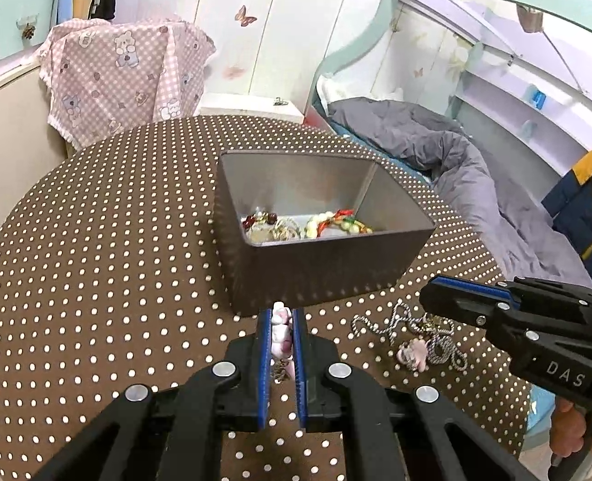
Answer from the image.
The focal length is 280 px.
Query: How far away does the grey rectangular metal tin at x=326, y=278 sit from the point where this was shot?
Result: roughly 17.4 cm
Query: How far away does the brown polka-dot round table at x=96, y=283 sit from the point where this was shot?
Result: roughly 15.9 cm
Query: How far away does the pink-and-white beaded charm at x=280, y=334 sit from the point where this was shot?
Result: roughly 11.2 cm
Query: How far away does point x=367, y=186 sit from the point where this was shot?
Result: roughly 25.6 cm
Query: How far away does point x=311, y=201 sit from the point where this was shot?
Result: roughly 25.2 cm
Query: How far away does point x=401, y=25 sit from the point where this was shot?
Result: roughly 133.5 cm
